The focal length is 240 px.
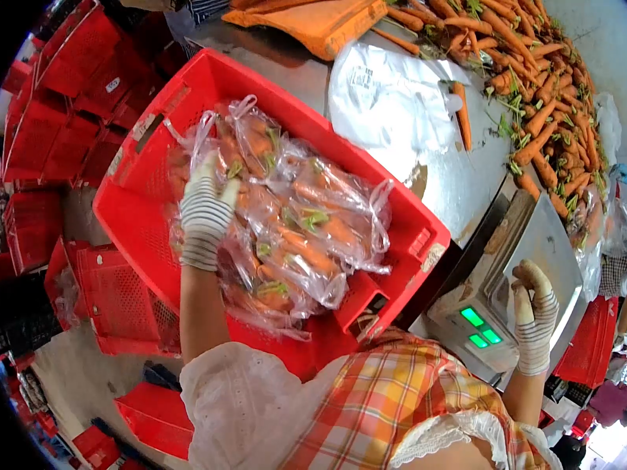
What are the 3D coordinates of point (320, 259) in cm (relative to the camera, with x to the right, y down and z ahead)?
(1.3, 4.7, 45.9)

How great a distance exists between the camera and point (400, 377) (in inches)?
8.20

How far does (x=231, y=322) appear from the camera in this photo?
471mm

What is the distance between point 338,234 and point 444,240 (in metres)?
0.19

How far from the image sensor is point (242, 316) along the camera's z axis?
47.5 centimetres

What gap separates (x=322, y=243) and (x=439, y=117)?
0.34m

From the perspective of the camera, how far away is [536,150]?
350 millimetres

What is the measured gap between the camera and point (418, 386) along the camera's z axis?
7.88 inches

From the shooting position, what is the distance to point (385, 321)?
0.38 m

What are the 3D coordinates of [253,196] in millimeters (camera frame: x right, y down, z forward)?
(-122, -77, 475)

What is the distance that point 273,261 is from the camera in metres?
0.42

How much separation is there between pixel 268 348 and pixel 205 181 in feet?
1.18

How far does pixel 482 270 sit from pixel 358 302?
23.8 centimetres

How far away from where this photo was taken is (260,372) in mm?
237

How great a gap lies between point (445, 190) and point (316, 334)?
412mm

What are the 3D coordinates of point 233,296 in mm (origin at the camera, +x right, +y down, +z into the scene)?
(-169, 128, 474)

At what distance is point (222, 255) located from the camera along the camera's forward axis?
1.581 ft

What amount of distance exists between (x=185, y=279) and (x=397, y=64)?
1.750 ft
